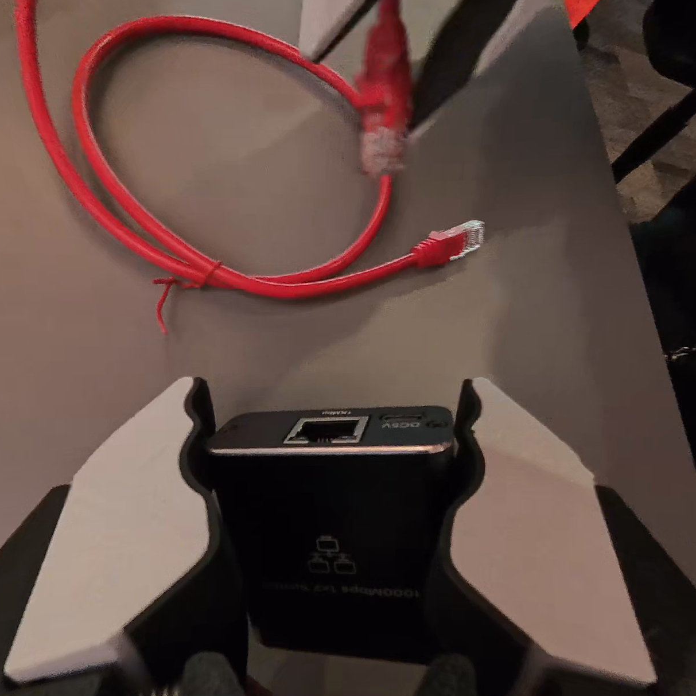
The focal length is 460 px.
- Okay, the point at column 214, row 578 versus the point at column 333, row 328: which one's closer to the camera?
- the point at column 214, row 578
- What is the depth value of the point at column 422, row 469 (centimeters)? A rough figure will do. Don't use digits.
- eight centimetres
- How far away from the viewer does the point at column 394, row 259 sit (centimeters)? A rough figure will do. Don't use digits.
- twenty-two centimetres
